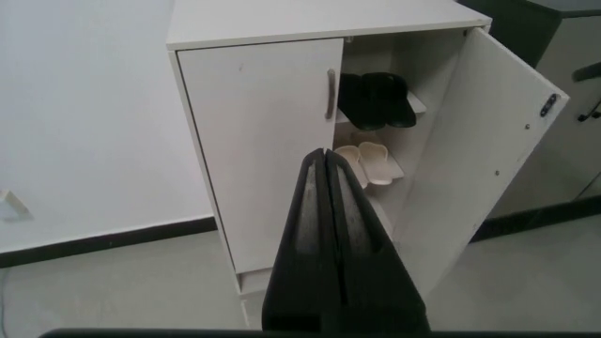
Prompt: Give me the depth of the surface at <206, 237>.
Response: Around 105.1 cm

Prompt: which is nearer, the surface at <224, 33> or the door seen at <488, 141>
Response: The surface at <224, 33>

Prompt: Say the depth of the surface at <498, 306>.
Response: Around 93.8 cm

Prompt: From where the camera is, is the surface at <262, 91> the more distant one compared to the surface at <151, 242>? Return a boolean.
Response: False

Prompt: please estimate depth for the surface at <205, 199>
Response: Around 96.7 cm

Prompt: Depth estimate for the surface at <416, 233>, please.
Response: Around 78.2 cm

Prompt: what's the real distance the surface at <205, 199> to the door seen at <488, 141>
Response: Around 77.2 cm

